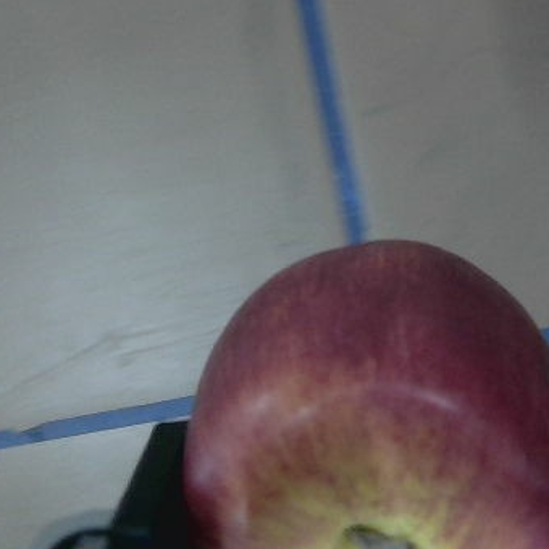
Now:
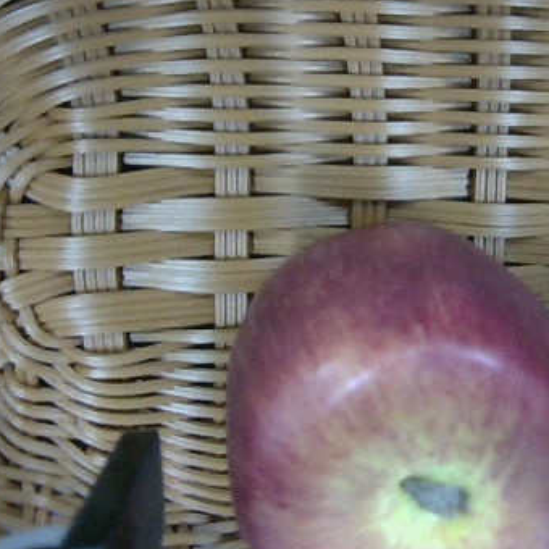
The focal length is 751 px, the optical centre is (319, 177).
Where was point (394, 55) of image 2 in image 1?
out of view
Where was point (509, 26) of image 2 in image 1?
out of view
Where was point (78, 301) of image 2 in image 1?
out of view
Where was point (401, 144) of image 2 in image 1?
out of view
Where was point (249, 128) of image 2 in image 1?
out of view
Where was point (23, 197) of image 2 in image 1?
out of view
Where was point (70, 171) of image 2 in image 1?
out of view
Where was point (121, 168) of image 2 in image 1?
out of view
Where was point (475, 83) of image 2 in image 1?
out of view
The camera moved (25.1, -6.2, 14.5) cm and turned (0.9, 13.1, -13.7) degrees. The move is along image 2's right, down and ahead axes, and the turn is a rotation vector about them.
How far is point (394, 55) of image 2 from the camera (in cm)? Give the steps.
In image 1: out of view, so can't triangulate
Depth by eye: about 18.3 cm
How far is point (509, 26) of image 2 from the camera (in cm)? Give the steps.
In image 1: out of view, so can't triangulate
Depth by eye: about 18.5 cm
